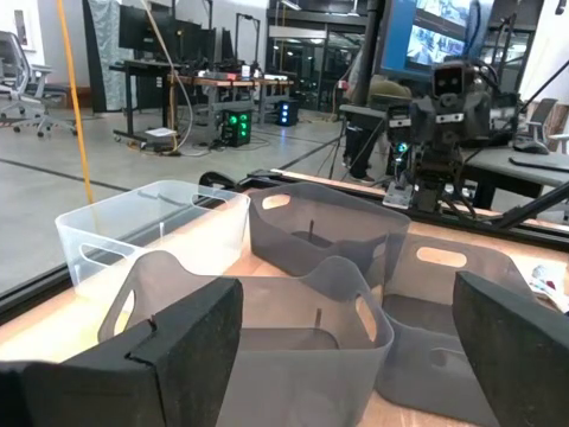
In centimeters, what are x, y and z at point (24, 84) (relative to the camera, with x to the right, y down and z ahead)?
(-288.7, -143.0, 445.8)

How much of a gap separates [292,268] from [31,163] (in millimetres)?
3975

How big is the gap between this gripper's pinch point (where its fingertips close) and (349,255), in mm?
334

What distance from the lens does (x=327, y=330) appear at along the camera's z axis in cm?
39.1

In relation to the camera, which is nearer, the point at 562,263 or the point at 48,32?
the point at 562,263

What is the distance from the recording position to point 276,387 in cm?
26.3

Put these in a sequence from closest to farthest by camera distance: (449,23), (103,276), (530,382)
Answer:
1. (530,382)
2. (103,276)
3. (449,23)

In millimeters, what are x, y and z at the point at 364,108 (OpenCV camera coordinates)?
(278, -363, 1315)

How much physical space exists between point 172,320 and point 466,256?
420mm

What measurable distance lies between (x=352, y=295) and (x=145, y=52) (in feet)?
14.449

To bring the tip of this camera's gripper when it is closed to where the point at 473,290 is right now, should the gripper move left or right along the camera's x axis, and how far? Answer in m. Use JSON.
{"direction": "right", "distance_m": 0.028}

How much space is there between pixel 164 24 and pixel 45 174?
1.818 metres

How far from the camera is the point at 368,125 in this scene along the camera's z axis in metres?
1.308

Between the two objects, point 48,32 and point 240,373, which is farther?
point 48,32

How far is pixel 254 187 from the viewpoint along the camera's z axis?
2.747ft

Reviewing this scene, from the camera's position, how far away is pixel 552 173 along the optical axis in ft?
3.233

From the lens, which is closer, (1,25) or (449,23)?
(449,23)

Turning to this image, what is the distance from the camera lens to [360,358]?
0.845ft

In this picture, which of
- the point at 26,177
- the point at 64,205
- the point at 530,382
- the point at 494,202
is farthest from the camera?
the point at 26,177

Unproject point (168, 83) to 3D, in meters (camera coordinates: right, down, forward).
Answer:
(-1.236, -1.395, 4.224)

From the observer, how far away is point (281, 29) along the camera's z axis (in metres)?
4.777

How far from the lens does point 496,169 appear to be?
1.032 m

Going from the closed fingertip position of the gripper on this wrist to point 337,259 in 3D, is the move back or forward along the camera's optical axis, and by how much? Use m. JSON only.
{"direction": "forward", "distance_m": 0.256}

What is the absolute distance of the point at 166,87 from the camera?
13.946 ft

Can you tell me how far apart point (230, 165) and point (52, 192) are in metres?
1.496

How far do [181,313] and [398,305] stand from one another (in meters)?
0.414

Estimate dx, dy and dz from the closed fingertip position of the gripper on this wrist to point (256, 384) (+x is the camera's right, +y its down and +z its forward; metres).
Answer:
(-0.037, 0.096, 0.152)
